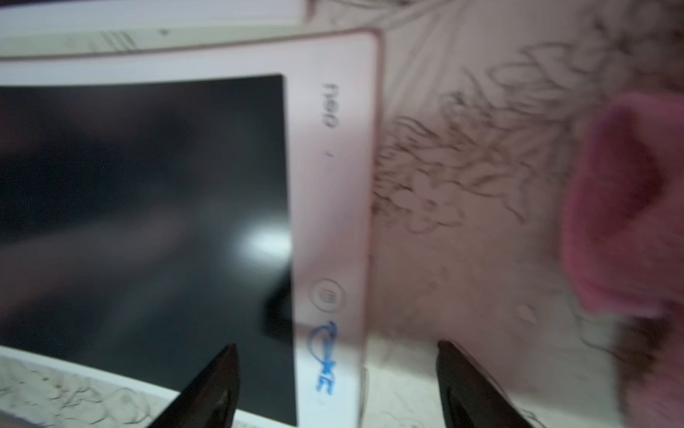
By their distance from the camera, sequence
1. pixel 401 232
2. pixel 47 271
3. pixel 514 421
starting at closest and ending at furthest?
1. pixel 514 421
2. pixel 401 232
3. pixel 47 271

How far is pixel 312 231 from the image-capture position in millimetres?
95

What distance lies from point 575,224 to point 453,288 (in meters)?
0.04

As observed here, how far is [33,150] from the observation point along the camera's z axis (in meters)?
0.11

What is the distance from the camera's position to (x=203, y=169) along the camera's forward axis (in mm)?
95

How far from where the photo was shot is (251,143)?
89 mm

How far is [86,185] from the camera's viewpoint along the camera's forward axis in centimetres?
10.8

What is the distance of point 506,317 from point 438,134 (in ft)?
0.21

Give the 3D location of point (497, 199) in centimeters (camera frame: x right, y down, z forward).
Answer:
(4.8, -0.4, 7.9)

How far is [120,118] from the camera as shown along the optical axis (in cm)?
9.6

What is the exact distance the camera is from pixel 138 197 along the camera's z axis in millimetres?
105

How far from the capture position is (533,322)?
8.8cm

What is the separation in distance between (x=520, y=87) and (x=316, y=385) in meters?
0.13

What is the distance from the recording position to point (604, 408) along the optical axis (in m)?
0.09

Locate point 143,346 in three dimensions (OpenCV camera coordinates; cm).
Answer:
(-10.5, 6.5, 13.2)

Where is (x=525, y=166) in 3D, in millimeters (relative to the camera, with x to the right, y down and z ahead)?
(53, -13, 75)

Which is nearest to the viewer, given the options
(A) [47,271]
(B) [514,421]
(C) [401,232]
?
(B) [514,421]

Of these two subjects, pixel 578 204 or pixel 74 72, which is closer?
pixel 578 204

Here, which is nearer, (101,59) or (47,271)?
(101,59)

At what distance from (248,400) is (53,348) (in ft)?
0.43

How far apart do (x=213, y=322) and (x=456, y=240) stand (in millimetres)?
110

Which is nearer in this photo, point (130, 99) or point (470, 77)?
point (470, 77)
